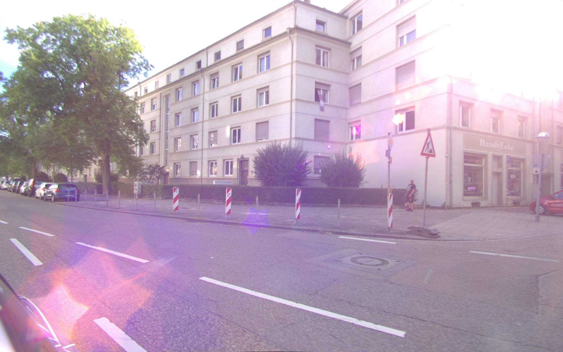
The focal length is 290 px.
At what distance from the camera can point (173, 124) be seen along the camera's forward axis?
36.5 meters

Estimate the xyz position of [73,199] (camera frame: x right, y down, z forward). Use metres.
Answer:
(-15.51, 1.78, 22.24)

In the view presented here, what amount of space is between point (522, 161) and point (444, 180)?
936cm

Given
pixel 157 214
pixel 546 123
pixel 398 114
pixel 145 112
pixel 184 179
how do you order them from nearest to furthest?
pixel 157 214 < pixel 398 114 < pixel 546 123 < pixel 184 179 < pixel 145 112

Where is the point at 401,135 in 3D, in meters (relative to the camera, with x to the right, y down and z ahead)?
(8.65, -2.70, 20.26)

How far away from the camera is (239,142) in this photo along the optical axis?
3064 centimetres

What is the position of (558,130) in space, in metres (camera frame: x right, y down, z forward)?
(23.36, -3.58, 24.27)

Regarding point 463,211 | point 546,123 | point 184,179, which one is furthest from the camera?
point 184,179

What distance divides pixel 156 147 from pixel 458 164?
35068 millimetres

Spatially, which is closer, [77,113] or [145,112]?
[77,113]

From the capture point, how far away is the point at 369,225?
391 inches

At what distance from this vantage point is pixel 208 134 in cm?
3133

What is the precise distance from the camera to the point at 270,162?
19.0 m

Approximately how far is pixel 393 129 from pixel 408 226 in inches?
504

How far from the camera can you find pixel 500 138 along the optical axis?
20124mm

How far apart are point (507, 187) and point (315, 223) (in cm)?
1769

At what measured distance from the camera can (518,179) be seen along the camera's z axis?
72.5 ft

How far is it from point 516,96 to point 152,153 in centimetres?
4011

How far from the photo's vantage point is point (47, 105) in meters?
24.0

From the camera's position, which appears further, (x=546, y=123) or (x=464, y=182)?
(x=546, y=123)

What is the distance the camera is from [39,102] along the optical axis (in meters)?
23.7

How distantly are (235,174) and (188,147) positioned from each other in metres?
9.24

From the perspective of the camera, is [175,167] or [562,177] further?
[175,167]
